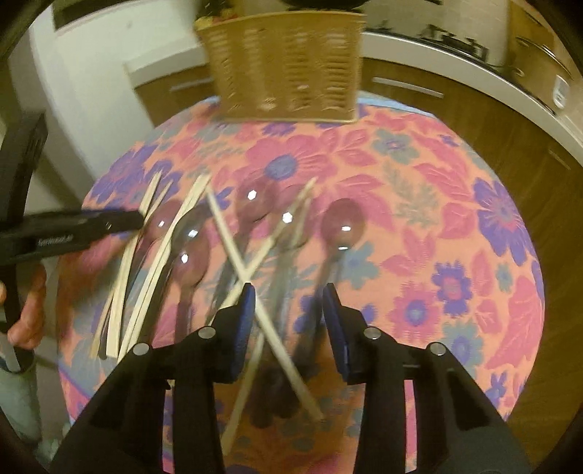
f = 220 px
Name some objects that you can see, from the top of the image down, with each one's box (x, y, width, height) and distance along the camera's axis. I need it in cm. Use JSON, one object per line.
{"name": "wooden chopstick", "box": [106, 172, 55, 185], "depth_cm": 13.4}
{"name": "brown plastic spoon", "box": [205, 172, 73, 151], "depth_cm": 19.4}
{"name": "wooden chopstick", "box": [118, 174, 92, 187], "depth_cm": 13.1}
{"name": "wooden chopstick", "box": [206, 185, 118, 235], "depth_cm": 13.5}
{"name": "brown plastic spoon", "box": [249, 185, 68, 243], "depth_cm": 14.7}
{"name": "brown plastic spoon", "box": [270, 198, 96, 220], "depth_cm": 17.2}
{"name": "brown plastic spoon", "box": [98, 199, 83, 161], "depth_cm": 18.9}
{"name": "brown plastic spoon", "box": [171, 228, 39, 115], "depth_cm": 15.6}

